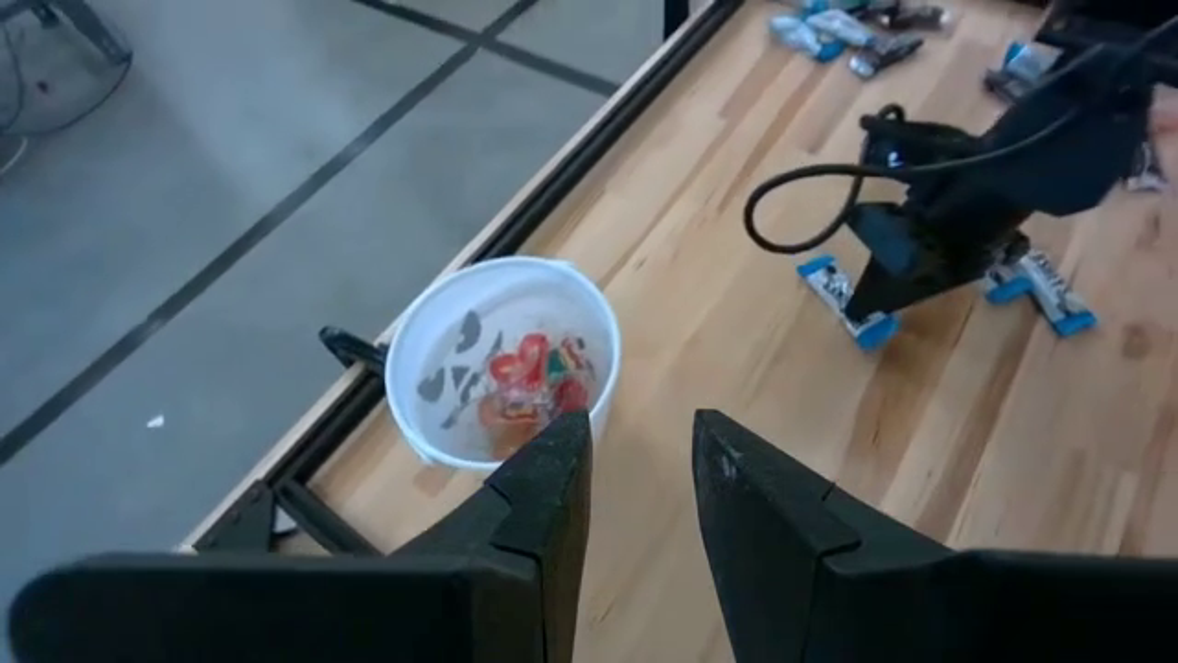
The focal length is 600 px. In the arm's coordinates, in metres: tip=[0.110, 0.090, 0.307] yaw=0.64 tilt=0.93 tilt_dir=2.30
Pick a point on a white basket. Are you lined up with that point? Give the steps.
White basket: at (507, 360)
Spot straight below the gripper: (667, 640)
Gap right in the picture ≈ -0.105 m
Gap up in the picture ≈ 0.182 m
Picture right, in the arm's axes = (cos(yaw), sin(yaw)) = (cos(0.64), sin(0.64)) = (0.802, 0.597)
Picture up, in the arm's axes = (-sin(yaw), cos(yaw)) = (-0.597, 0.802)
Move = gap right * picture right + gap up * picture up = -0.105 * (0.802, 0.597) + 0.182 * (-0.597, 0.802) = (-0.193, 0.083) m
Goal = tip + move = (0.110, 0.090) + (-0.193, 0.083) = (-0.083, 0.173) m
Length of the move = sqrt((-0.193)^2 + 0.083^2) = 0.210 m
Lined up (within 0.02 m)? 0.210 >= 0.02, so no
